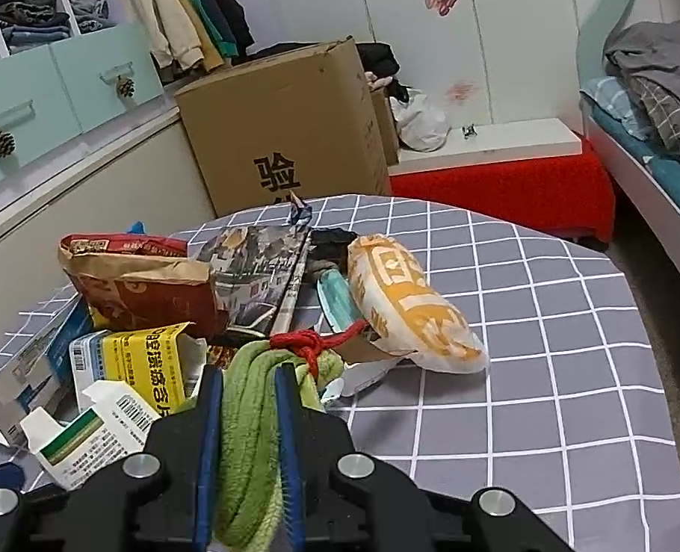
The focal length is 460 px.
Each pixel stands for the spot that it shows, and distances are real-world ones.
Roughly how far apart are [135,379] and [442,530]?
249mm

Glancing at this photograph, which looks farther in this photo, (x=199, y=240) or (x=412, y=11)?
(x=412, y=11)

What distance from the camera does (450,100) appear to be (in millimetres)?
1631

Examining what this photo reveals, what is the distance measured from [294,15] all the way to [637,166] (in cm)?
129.4

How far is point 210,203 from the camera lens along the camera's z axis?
126.3 cm

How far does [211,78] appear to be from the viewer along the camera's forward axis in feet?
3.56

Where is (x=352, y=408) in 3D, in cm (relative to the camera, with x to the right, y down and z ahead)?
(0.9, 7.5, 25.5)

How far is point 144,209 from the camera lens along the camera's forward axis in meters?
0.99

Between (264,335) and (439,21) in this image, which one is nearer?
(264,335)

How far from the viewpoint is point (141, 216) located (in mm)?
978

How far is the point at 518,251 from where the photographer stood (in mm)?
345

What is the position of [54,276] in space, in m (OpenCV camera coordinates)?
(-0.515, 0.003, 0.724)

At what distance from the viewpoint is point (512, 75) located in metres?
1.53

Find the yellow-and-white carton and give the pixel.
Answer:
(134, 381)

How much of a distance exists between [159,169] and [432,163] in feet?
2.85

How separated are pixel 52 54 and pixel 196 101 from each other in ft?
1.27

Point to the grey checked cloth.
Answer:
(545, 399)

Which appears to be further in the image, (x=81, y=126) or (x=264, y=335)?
(x=81, y=126)

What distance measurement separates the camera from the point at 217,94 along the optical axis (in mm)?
1050
